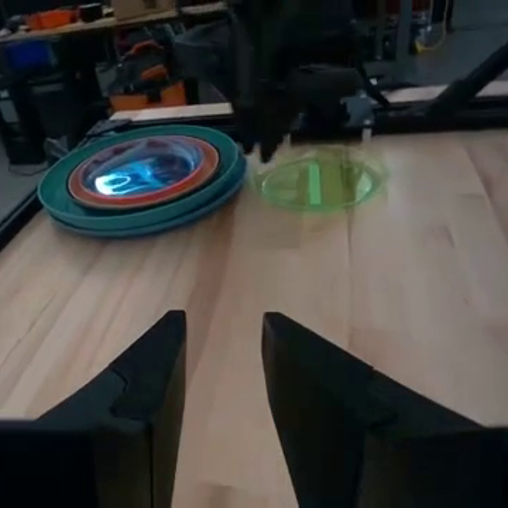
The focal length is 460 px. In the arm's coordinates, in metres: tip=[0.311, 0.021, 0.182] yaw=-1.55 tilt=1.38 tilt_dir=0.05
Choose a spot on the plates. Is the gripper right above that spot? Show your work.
Plates: at (215, 192)
Where the gripper would land: below the picture
Error right in the picture ≈ -0.001 m
Error up in the picture ≈ 0.388 m
Picture right, in the arm's axes = (cos(yaw), sin(yaw)) = (cos(-1.55), sin(-1.55)) = (0.021, -1.000)
Picture up, in the arm's axes = (-sin(yaw), cos(yaw)) = (1.000, 0.021)
Move = error right × picture right + error up × picture up = -0.001 × (0.021, -1.000) + 0.388 × (1.000, 0.021) = (0.388, 0.009) m
New position = tip + move = (0.311, 0.021) + (0.388, 0.009) = (0.699, 0.030) m
Length of the move = √(0.388² + 0.009²) = 0.388 m
Lined up (within 0.02 m)? 0.388 ≥ 0.02, so no
